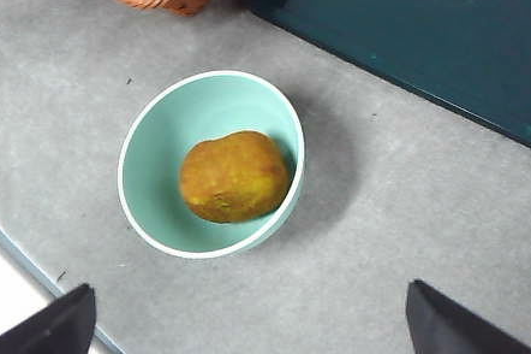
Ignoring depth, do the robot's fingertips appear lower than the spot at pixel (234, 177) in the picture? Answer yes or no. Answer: Yes
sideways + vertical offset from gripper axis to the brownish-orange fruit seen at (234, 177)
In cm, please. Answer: 1.0 centimeters left / 4.8 centimeters down
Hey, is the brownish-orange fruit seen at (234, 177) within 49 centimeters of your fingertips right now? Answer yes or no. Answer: Yes
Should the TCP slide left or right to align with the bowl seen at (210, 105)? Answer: Left
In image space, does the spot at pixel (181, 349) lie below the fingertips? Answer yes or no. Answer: Yes
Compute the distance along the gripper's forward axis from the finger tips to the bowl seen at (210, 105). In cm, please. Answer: 24.7 centimeters
